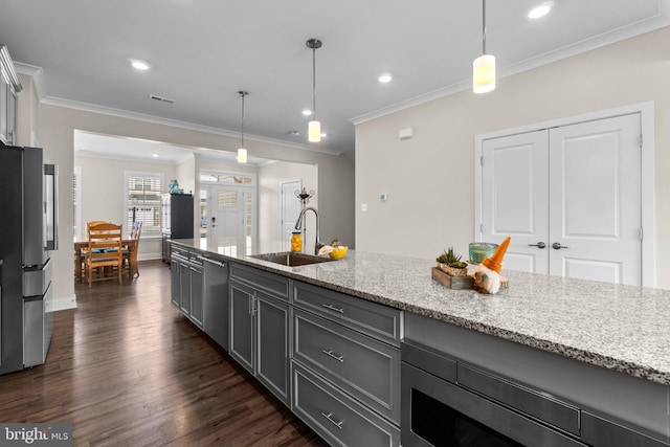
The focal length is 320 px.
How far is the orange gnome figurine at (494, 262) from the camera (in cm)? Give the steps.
Edge pixels: (506, 237), (493, 294)
True size ≈ 23.2 cm
Size in pixels = √((506 − 493)² + (294 − 237)²) = 58 px
Distance from the camera = focal length × true size / size in pixels = 320 × 23.2 / 58 = 128.0 cm
